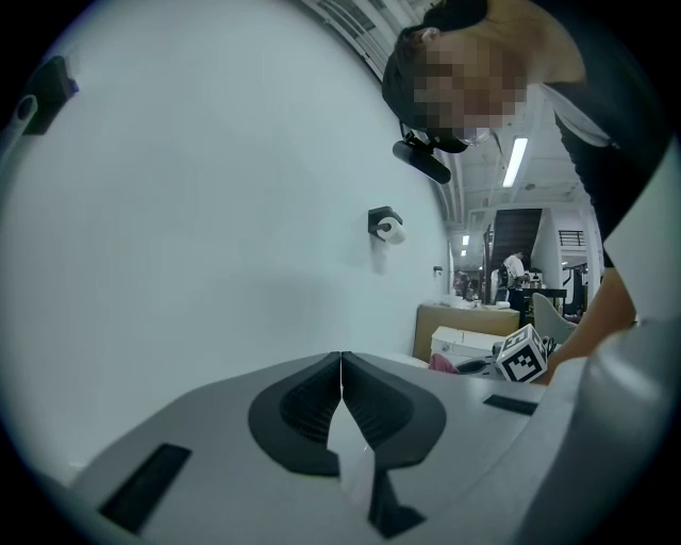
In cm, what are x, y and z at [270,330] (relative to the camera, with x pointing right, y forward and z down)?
(-14.9, 33.1, 12.5)

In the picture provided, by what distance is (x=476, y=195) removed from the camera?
2.55m

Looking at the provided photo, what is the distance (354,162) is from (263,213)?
47.9cm

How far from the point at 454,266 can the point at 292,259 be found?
20.395ft

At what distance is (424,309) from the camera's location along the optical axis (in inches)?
48.73

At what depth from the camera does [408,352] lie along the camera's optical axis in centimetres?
111.8

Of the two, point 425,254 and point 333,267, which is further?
point 425,254

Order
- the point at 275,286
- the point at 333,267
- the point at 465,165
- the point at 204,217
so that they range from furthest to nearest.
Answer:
1. the point at 465,165
2. the point at 333,267
3. the point at 275,286
4. the point at 204,217

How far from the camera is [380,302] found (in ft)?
2.39

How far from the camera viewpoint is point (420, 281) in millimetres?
1363

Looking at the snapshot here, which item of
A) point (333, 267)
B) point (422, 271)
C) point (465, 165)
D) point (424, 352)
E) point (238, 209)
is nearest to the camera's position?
point (238, 209)

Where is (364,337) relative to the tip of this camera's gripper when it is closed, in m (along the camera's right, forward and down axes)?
(0.099, 0.514, 0.206)

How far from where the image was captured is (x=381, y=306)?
73.9cm

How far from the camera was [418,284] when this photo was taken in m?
1.29

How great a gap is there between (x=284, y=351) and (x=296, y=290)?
153mm

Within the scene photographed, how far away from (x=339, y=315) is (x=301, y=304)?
0.16 m

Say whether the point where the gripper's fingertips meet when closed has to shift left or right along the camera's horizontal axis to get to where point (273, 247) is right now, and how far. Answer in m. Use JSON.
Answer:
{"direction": "left", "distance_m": 0.150}

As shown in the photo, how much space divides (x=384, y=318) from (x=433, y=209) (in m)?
2.29

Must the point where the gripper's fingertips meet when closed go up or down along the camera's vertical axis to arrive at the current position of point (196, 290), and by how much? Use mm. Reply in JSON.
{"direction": "up", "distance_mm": 26}

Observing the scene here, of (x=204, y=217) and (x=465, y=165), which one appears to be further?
(x=465, y=165)

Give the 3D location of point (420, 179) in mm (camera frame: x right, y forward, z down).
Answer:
(965, 1600, -1108)

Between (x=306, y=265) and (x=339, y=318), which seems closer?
(x=306, y=265)

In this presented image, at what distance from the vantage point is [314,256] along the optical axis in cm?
43.2

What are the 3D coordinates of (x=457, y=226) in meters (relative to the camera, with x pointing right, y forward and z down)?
(3.182, 3.650, -1.288)

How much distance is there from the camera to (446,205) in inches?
109.26

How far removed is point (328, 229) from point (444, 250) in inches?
143.12

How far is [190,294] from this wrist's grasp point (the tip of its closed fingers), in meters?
0.28
